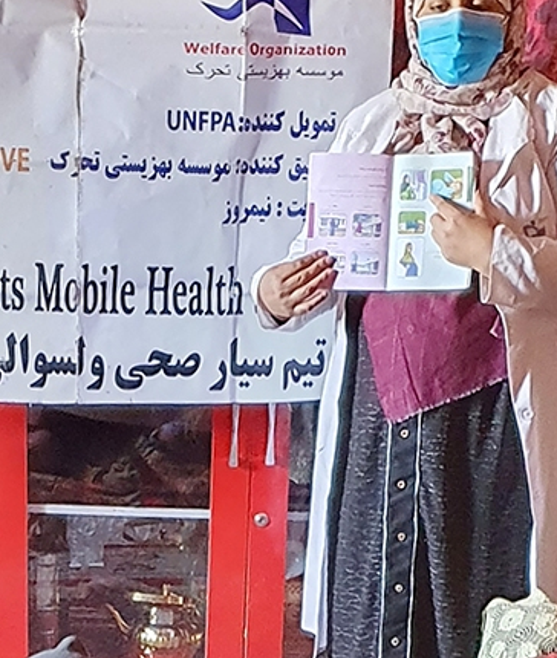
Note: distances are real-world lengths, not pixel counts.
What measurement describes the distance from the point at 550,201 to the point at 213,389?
0.65 metres

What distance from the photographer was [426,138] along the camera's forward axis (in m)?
1.86

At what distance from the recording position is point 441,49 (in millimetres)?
1810

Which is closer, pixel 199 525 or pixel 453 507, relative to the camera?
pixel 453 507

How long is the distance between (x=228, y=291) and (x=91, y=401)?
0.31 metres

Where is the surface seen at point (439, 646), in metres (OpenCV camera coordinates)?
(0.25, 0.49, 1.93)

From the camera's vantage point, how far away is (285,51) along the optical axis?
6.65ft

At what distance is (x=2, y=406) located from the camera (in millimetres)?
2164

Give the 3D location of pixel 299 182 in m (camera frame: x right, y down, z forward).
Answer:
(0.03, -0.24, 2.07)

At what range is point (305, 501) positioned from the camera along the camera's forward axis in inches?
89.3

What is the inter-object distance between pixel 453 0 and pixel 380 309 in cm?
45

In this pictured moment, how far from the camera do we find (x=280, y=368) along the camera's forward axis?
2.14 meters

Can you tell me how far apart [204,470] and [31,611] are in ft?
1.41

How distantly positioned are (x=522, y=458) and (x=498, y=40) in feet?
1.99

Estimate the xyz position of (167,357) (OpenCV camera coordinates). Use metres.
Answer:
(-0.19, 0.05, 2.12)

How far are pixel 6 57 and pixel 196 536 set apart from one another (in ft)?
3.02

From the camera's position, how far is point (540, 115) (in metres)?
1.84

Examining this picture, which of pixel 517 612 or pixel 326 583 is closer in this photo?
pixel 517 612

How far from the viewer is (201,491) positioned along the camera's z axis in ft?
7.40

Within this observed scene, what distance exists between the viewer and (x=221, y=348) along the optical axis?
212 cm

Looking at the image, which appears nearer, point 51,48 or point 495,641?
point 495,641
